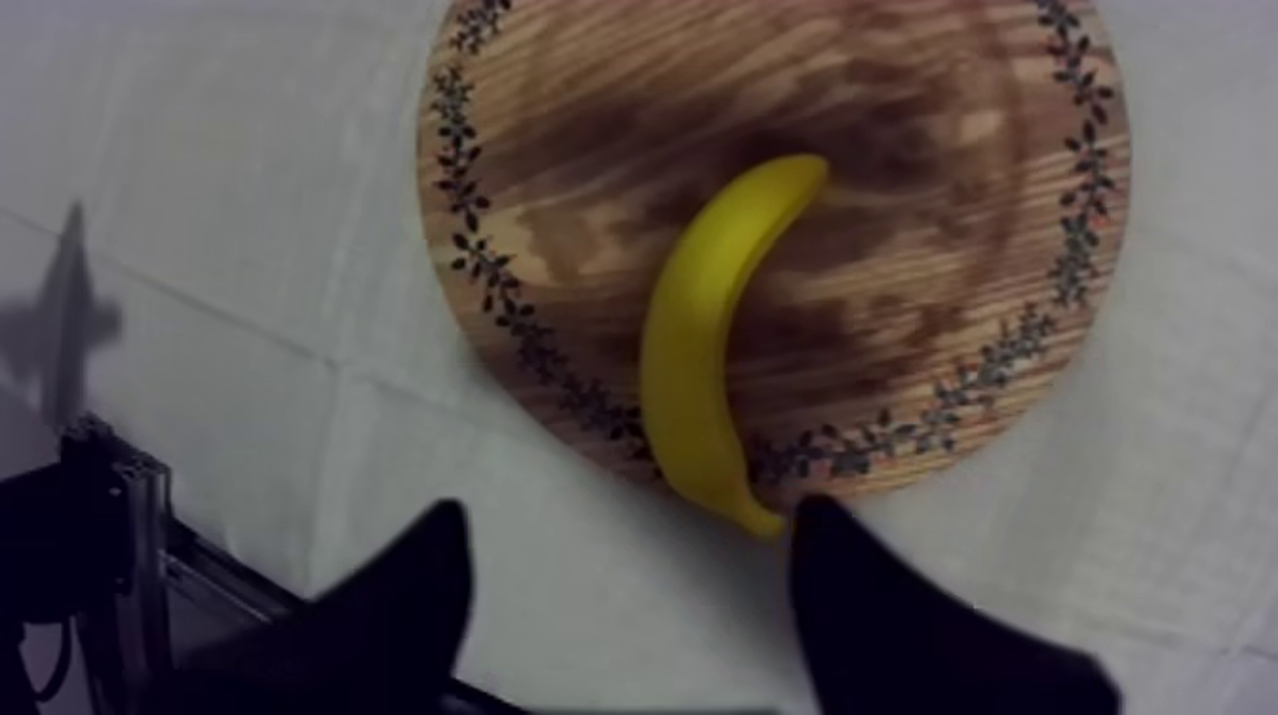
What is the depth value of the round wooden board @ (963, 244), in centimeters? 27.5 cm
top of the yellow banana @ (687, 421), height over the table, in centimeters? 4.1 cm
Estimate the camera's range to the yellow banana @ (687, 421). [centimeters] 26.6 cm
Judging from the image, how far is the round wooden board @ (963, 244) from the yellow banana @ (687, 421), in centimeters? 13.0 cm
